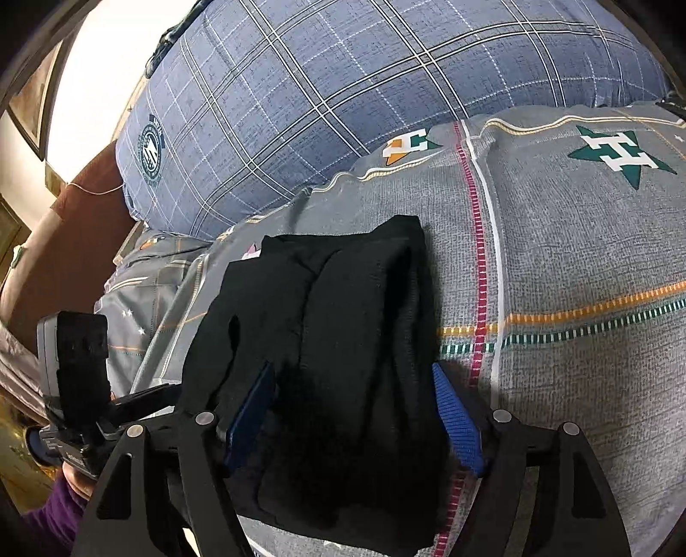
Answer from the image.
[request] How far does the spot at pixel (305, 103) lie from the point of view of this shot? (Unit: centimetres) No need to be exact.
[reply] approx. 30 cm
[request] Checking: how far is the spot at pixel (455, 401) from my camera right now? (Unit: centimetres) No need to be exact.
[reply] approx. 8 cm
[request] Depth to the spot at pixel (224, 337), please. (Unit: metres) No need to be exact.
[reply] approx. 0.15 m
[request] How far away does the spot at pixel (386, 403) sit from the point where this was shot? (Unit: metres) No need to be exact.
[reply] approx. 0.10 m
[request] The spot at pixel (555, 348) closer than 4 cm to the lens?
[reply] no
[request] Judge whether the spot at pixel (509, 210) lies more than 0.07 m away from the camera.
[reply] yes
